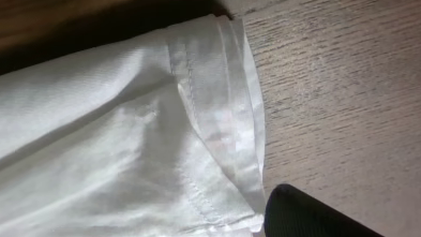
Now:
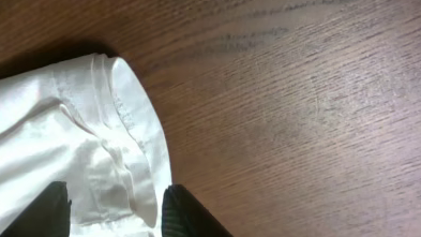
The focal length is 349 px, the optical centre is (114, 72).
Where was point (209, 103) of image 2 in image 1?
[371, 21]
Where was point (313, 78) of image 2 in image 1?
out of view
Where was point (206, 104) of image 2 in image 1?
[367, 22]
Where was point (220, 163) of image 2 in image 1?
[346, 99]
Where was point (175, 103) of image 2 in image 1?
[335, 15]
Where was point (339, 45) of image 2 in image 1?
out of view
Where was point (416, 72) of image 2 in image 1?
out of view
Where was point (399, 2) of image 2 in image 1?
out of view
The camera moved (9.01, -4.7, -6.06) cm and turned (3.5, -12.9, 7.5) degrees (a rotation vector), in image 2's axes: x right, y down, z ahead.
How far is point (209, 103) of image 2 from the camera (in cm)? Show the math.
Same point in image 1: (371, 21)
Lens distortion: small
Corrected for the turn = (371, 21) rotated by (-3.5, 12.9, -7.5) degrees = (504, -12)
Shift in x = 504 - 209 = 295 px
Pixels from centre = 504 - 114 = 390 px
Depth = (focal length · move right - pixels from centre · move ahead) / shift = (349 · 9.01 - 390 · (-6.06)) / 295 = (3144.49 - (-2363.4)) / 295 = 5507.89 / 295 = 18.7 cm
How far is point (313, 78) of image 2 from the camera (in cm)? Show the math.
Same point in image 1: out of view, so can't triangulate
Estimated depth ≈ 17.6 cm
